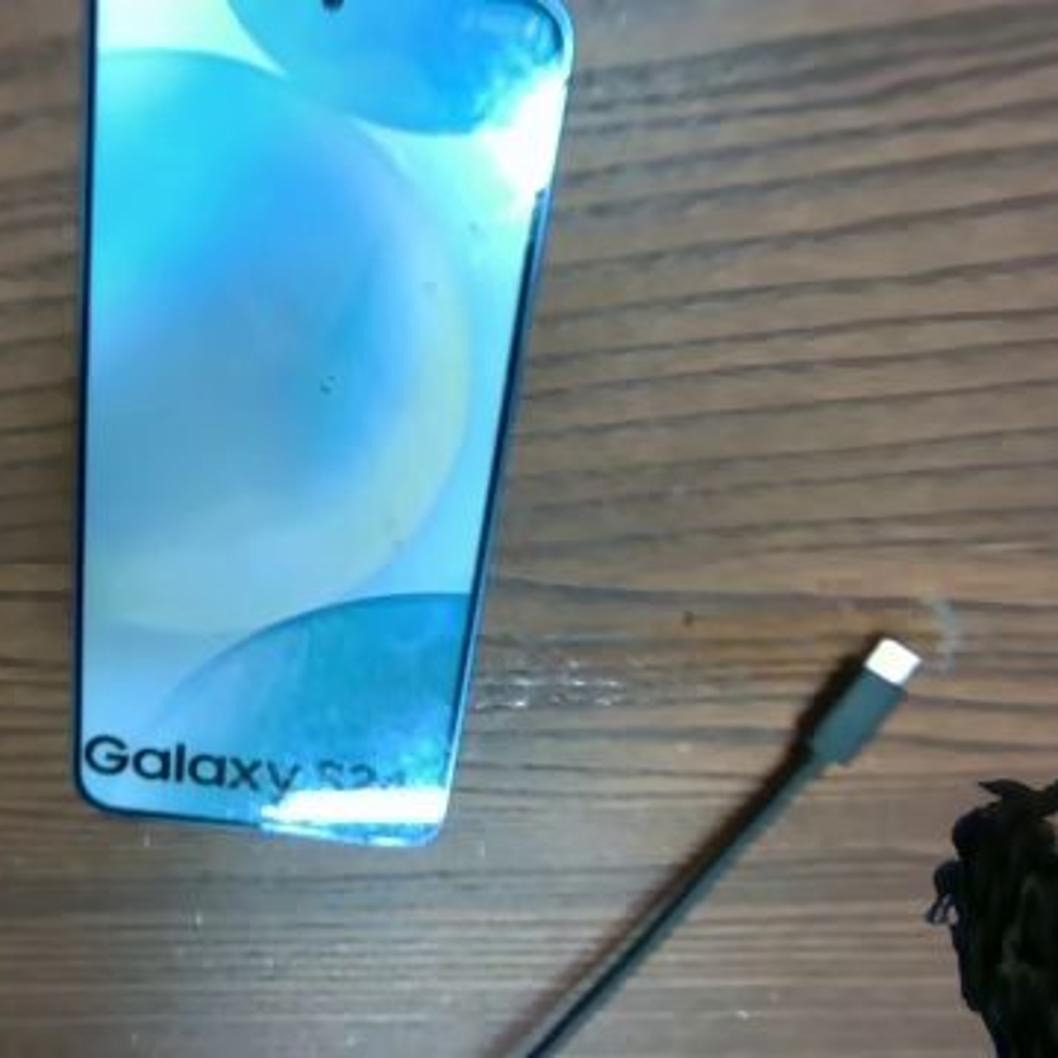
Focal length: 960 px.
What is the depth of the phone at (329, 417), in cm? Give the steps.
Physical size ≈ 7.4 cm
Edges: (84, 410), (507, 423)
Size in pixels = √((507 − 84)² + (423 − 410)²) = 423 px
Distance from the camera = focal length × physical size / size in pixels = 960 × 7.4 / 423 = 16.8 cm
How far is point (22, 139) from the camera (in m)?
0.160
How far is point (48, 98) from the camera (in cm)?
15.8
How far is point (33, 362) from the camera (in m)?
0.172
